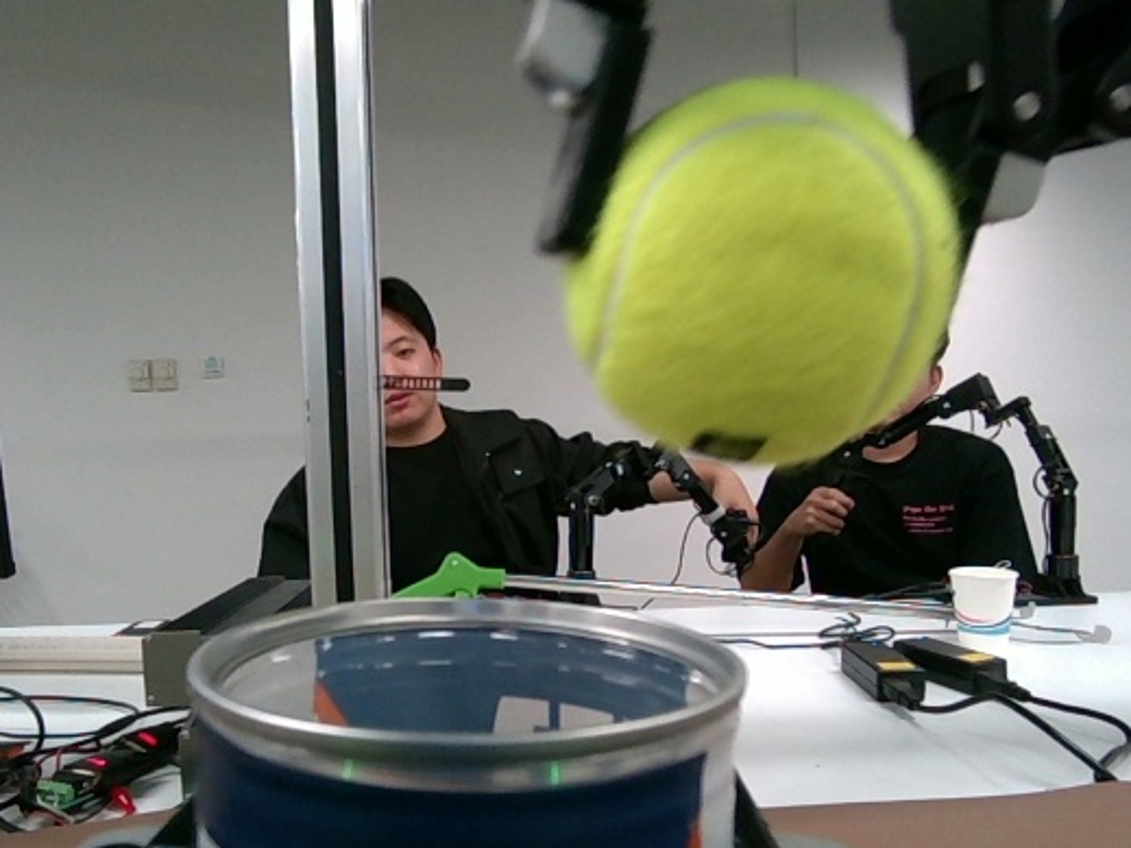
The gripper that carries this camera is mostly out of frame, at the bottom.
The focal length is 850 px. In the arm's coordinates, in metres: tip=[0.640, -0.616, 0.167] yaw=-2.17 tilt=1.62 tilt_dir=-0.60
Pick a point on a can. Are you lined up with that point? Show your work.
Can: pixel (467, 803)
Going straight down, the gripper lands at: (485, 816)
Gap right in the image ≈ 0.005 m, ignoring height (the point only appears left of the landing spot because of the viewpoint)
Gap up in the image ≈ -0.074 m
Image right, in the arm's axes = (cos(yaw), sin(yaw)) = (cos(-2.17), sin(-2.17)) = (-0.564, -0.826)
Image up, in the arm's axes = (-sin(yaw), cos(yaw)) = (0.826, -0.564)
Move = gap right × image right + gap up × image up = 0.005 × (-0.564, -0.826) + (-0.074) × (0.826, -0.564) = (-0.064, 0.038) m
New position = tip + move = (0.640, -0.616) + (-0.064, 0.038) = (0.576, -0.578) m
Distance to move = √((-0.064)² + 0.038²) = 0.074 m
Lined up (within 0.02 m)? 0.074 ≥ 0.02, so no
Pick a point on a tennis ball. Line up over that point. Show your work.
Tennis ball: pixel (761, 291)
Going straight down, the gripper lands at: (485, 816)
Gap right in the image ≈ 0.069 m
Gap up in the image ≈ 0.055 m
Image right, in the arm's axes = (cos(yaw), sin(yaw)) = (cos(-2.17), sin(-2.17)) = (-0.564, -0.826)
Image up, in the arm's axes = (-sin(yaw), cos(yaw)) = (0.826, -0.564)
Move = gap right × image right + gap up × image up = 0.069 × (-0.564, -0.826) + 0.055 × (0.826, -0.564) = (0.007, -0.088) m
New position = tip + move = (0.640, -0.616) + (0.007, -0.088) = (0.647, -0.704) m
Distance to move = √(0.007² + (-0.088)²) = 0.088 m
Lined up before the move (within 0.02 m)? 0.088 ≥ 0.02, so no
